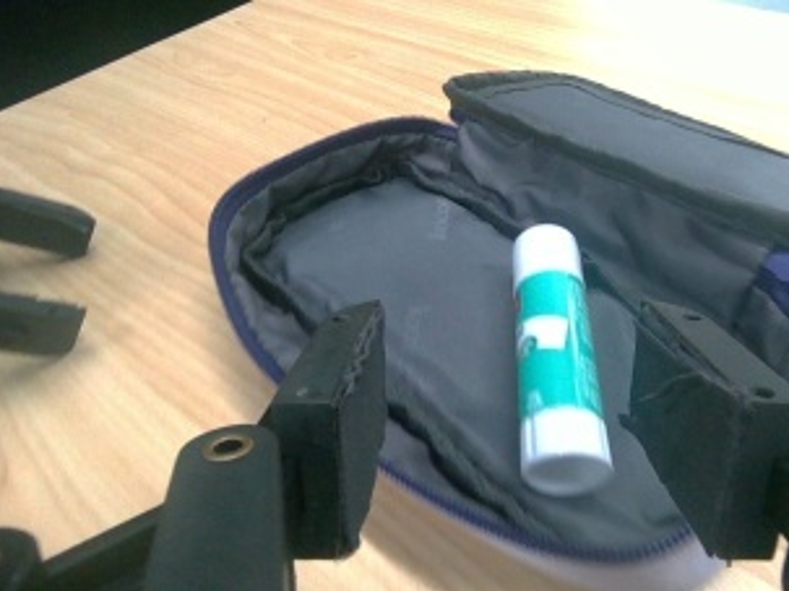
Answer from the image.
Q: Before I do anything, I need to know how wide the glue stick is.
1: 2 cm
2: 1 cm
3: 4 cm
4: 7 cm
A: 1
Q: From the camera's point of view, which is nearer: the glue stick or the pouch?
1: the pouch
2: the glue stick
A: 2
